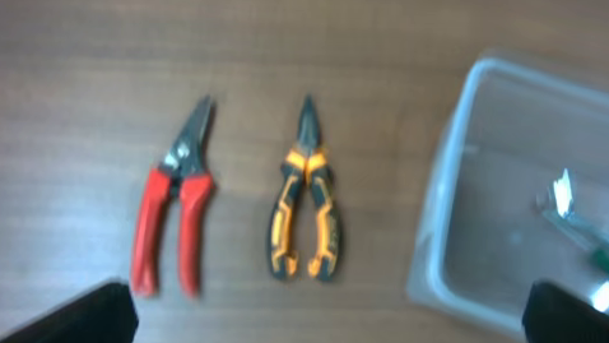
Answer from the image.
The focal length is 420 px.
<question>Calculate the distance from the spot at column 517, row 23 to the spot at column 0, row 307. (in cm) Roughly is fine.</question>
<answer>The spot at column 517, row 23 and the spot at column 0, row 307 sit about 54 centimeters from each other.</answer>
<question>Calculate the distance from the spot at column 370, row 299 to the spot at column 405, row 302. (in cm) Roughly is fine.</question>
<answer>The spot at column 370, row 299 and the spot at column 405, row 302 sit about 3 centimeters from each other.</answer>
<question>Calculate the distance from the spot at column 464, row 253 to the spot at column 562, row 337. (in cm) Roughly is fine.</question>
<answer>The spot at column 464, row 253 and the spot at column 562, row 337 sit about 28 centimeters from each other.</answer>
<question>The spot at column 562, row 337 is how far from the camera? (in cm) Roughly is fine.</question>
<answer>The distance from the camera to the spot at column 562, row 337 is 8 centimeters.</answer>
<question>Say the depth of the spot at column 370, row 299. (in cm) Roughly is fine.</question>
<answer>Measured from the camera, the spot at column 370, row 299 is 32 centimeters away.</answer>
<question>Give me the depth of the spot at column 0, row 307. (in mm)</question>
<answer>Along the camera's viewing axis, the spot at column 0, row 307 is 312 millimeters out.</answer>
